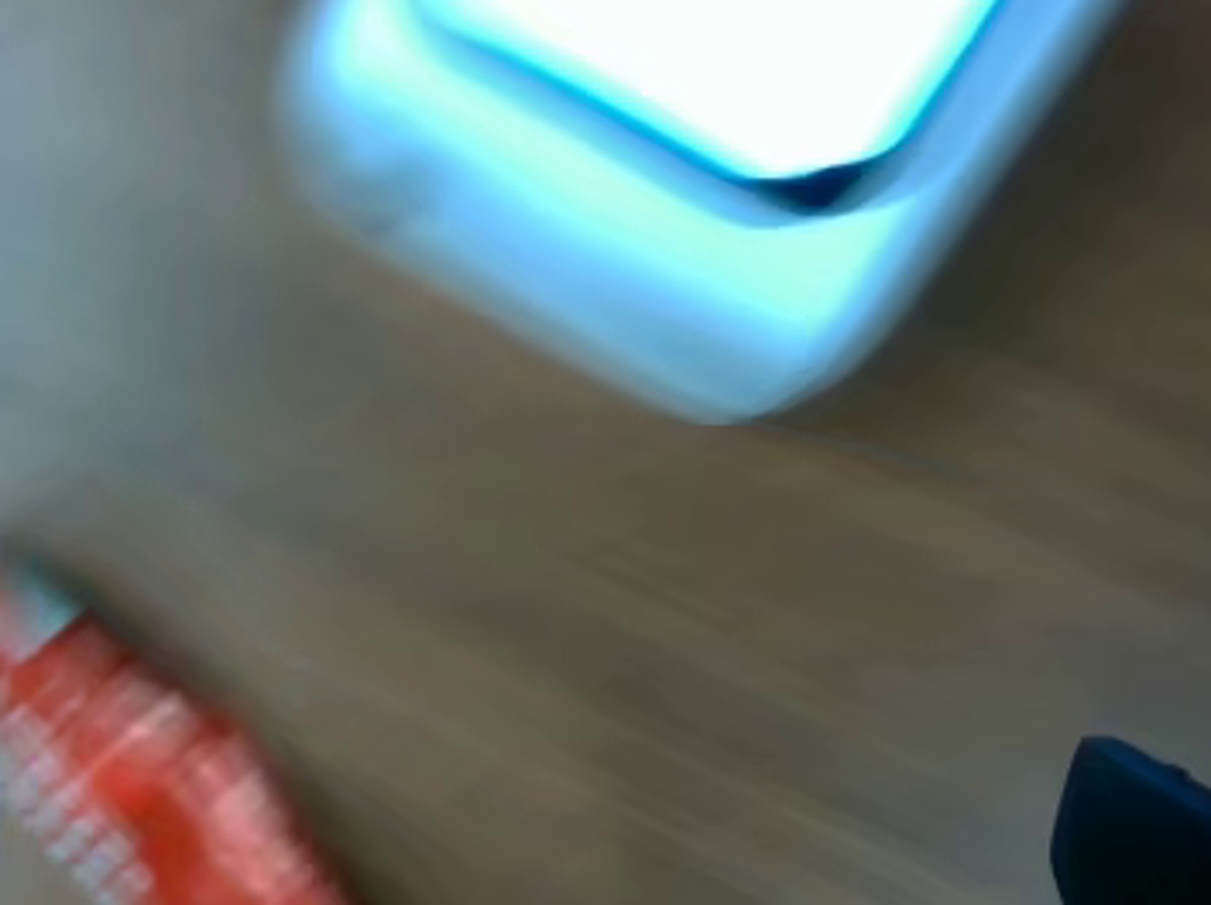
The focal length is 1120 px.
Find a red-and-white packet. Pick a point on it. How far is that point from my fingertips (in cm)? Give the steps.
Where the fingertips would meet: at (519, 788), depth ≈ 9.5 cm
Red-and-white packet: at (138, 790), depth ≈ 21.5 cm
Forward = object depth - fingertip depth = 21.5 - 9.5 = 12.0 cm
Right of the fingertips ≈ -7.4 cm
Down from the fingertips ≈ 4.5 cm
Distance = sqrt(forward^2 + right^2 + down^2) = sqrt(12.0^2 + (-7.4)^2 + 4.5^2) = 14.8 cm
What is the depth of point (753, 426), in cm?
21.9
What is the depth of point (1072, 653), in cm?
21.7
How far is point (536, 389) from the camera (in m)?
0.220
